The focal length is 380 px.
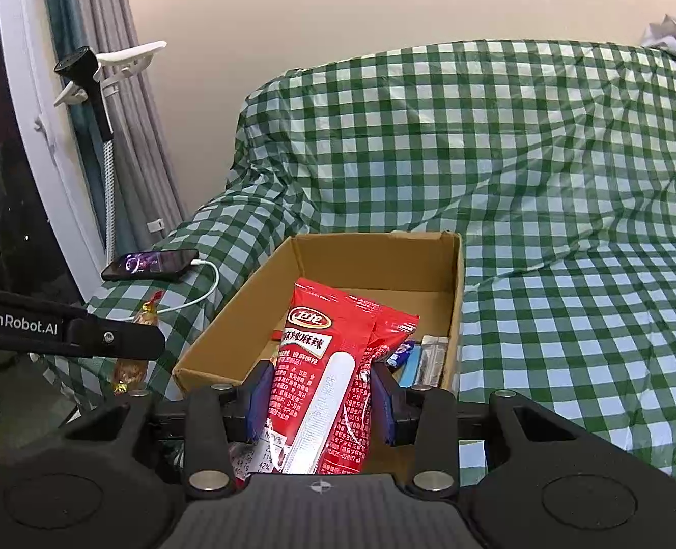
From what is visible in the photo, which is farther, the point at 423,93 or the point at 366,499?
the point at 423,93

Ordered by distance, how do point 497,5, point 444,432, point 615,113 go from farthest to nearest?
point 497,5 → point 615,113 → point 444,432

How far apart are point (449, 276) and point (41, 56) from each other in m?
1.305

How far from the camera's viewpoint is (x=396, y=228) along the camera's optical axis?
2.771ft

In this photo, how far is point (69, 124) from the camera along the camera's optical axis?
2.872 ft

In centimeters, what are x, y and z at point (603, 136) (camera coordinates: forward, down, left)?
(66.9, -31.3, -60.6)

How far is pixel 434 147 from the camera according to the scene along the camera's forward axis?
80.6 centimetres

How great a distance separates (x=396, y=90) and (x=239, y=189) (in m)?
0.435

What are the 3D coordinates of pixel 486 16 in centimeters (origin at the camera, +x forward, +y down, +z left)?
(76.9, -67.1, -39.2)

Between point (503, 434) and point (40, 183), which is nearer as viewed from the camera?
point (503, 434)

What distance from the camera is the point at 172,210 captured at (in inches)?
46.68

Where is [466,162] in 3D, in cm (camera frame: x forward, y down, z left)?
(79.0, -25.0, -28.7)

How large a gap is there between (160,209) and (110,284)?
682 millimetres

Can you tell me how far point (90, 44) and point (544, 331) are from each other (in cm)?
133.5

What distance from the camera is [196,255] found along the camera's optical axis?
56.1 cm

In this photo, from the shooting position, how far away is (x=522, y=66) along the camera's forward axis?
0.708m

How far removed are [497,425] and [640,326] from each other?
57.8cm

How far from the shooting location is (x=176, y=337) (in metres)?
0.474

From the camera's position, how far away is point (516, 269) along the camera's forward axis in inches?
26.25

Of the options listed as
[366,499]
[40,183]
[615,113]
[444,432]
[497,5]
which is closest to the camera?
[366,499]

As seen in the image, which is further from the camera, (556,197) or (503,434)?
(556,197)

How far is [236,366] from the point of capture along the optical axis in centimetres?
49.0

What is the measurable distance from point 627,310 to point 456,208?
1.288 ft
